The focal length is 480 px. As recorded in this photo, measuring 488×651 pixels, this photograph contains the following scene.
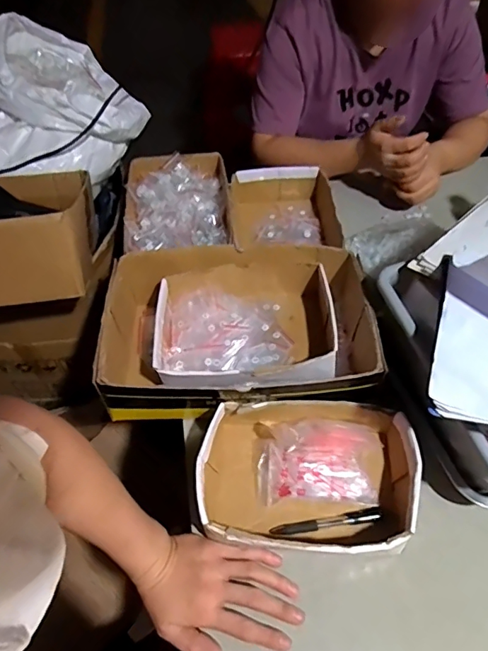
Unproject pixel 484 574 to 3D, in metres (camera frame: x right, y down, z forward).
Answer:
(0.265, 0.275, 0.527)

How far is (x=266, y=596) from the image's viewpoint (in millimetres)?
501

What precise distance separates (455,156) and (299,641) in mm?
839

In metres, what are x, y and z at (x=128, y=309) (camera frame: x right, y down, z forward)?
(-0.168, -0.023, 0.694)

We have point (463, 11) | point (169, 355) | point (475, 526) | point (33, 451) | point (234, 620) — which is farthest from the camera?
point (463, 11)

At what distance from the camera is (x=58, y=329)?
0.866 m

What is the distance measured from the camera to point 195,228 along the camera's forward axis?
79.5 cm

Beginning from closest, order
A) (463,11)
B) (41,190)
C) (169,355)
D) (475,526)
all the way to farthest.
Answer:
(475,526) < (169,355) < (41,190) < (463,11)

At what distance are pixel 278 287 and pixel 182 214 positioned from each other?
0.731 feet

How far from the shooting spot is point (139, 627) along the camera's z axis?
0.897 metres

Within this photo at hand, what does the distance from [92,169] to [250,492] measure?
2.054 feet

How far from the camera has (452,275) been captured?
1.749 feet

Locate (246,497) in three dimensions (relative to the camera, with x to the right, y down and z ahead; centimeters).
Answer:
(0.3, 21.3, 59.0)

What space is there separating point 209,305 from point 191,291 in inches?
1.38

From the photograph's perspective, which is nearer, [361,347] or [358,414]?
[358,414]

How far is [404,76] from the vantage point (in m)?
0.951

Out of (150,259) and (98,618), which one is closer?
(150,259)

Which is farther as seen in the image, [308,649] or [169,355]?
[169,355]

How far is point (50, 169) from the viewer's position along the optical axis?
81.2 centimetres

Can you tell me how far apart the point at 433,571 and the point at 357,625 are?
0.339ft

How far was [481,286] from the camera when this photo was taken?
502mm

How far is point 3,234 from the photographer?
60.9cm

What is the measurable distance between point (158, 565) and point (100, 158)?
0.683 metres
